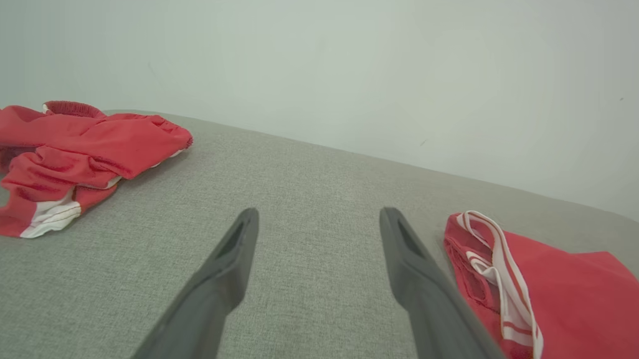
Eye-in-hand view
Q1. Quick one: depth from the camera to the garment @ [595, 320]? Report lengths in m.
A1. 0.221 m, roughly.

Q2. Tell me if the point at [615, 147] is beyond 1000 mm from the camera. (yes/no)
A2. No.

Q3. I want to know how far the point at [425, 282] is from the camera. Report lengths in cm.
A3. Looks like 7.4 cm.

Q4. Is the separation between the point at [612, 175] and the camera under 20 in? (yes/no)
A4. No.

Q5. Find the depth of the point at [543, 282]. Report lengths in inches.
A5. It's 9.5 in away.

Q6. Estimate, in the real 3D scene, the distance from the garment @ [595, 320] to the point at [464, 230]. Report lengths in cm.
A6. Best guess: 11.9 cm.

